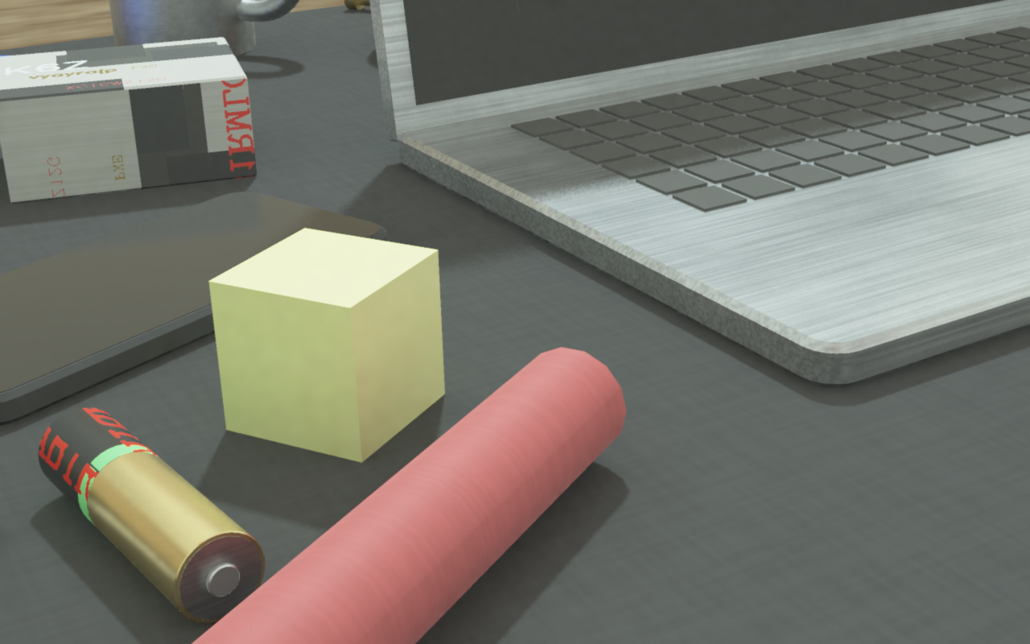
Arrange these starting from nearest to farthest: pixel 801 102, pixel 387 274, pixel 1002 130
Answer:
1. pixel 387 274
2. pixel 1002 130
3. pixel 801 102

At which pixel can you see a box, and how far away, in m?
(124, 119), 0.489 m

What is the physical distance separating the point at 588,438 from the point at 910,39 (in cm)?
39.4

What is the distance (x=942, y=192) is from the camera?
440mm

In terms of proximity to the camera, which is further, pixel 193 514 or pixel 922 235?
pixel 922 235

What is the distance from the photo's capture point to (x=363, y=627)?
0.231m

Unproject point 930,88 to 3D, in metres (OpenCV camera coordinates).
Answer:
(0.157, -0.088, 0.548)

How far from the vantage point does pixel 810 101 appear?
0.535 metres

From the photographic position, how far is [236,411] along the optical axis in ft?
1.089

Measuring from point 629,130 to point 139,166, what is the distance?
16.9 centimetres

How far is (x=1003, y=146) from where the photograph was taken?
482 millimetres

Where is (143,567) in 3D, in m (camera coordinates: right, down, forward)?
(-0.069, 0.045, 0.268)

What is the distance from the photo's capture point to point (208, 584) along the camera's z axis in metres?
0.260

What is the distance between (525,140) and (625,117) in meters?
0.043

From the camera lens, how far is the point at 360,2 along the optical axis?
0.767 meters

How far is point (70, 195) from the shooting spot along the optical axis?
493 millimetres

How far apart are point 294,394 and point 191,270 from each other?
0.100 metres

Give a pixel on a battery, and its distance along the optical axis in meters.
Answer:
[152, 514], 0.269 meters

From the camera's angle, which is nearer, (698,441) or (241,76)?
(698,441)
